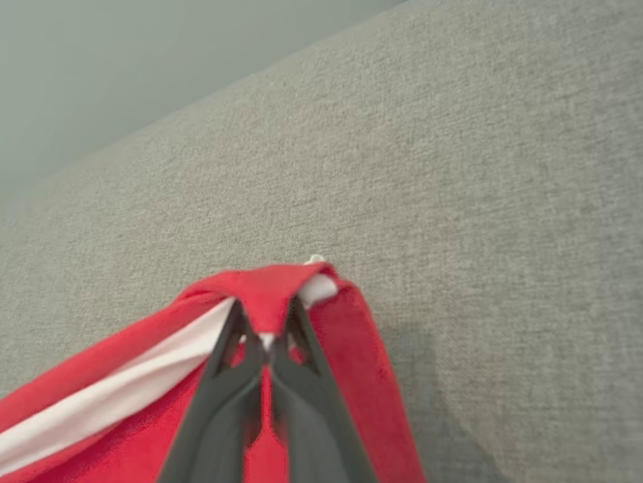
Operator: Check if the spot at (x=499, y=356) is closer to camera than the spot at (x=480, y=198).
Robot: yep
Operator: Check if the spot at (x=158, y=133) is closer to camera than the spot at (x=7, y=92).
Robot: yep
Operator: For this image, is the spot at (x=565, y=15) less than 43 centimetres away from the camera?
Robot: yep
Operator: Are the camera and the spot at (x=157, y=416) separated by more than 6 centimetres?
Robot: yep
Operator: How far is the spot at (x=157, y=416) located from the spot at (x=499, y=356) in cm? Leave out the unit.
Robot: 11.1
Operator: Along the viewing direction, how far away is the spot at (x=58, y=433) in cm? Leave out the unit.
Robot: 15.6
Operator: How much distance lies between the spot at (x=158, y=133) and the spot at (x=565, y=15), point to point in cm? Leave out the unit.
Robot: 22.6
